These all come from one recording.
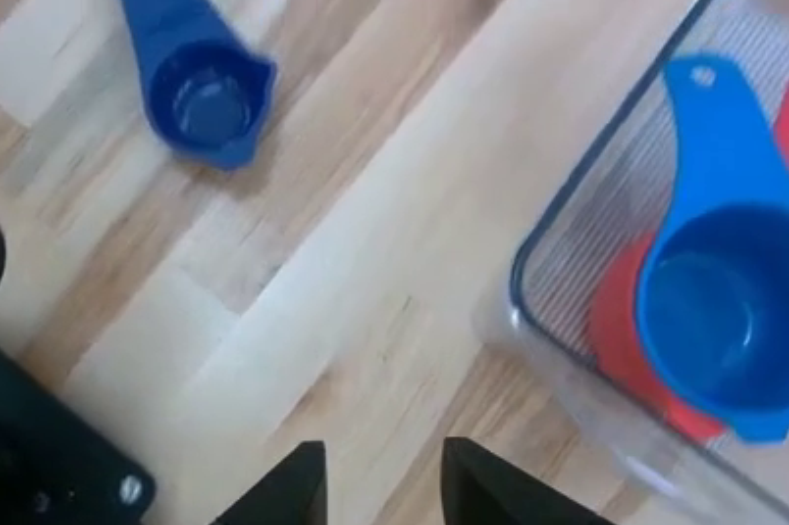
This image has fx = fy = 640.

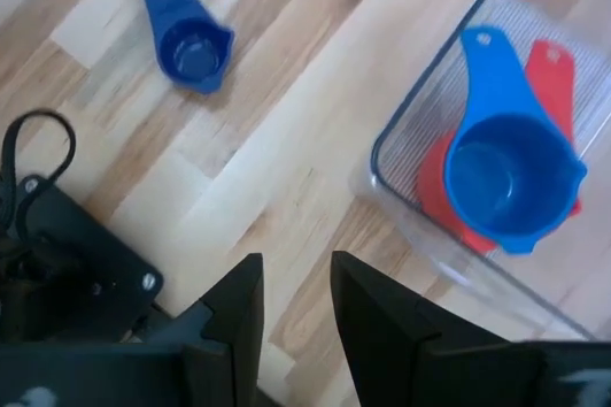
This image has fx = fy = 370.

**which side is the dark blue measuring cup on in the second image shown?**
left

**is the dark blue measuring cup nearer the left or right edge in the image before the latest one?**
left

